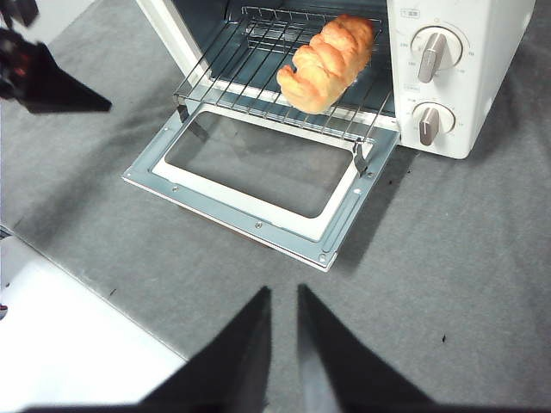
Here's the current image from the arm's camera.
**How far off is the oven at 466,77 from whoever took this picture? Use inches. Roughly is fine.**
Roughly 11 inches.

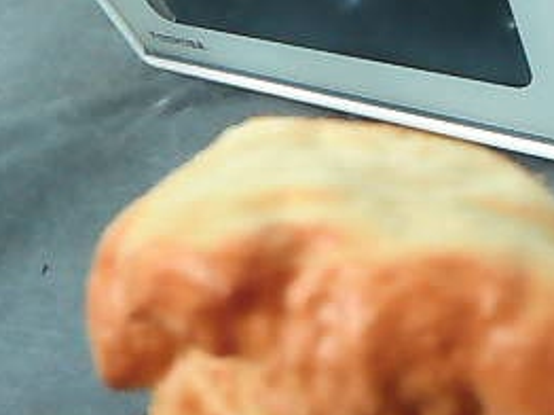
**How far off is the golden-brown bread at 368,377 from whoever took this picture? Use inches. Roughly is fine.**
Roughly 3 inches.

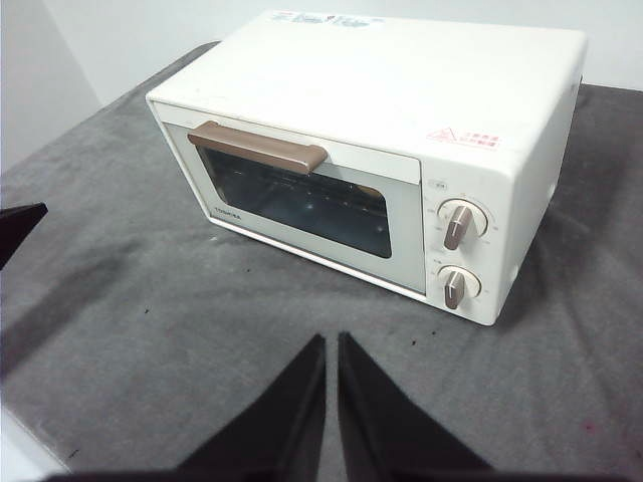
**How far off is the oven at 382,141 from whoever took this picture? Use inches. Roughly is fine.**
Roughly 13 inches.

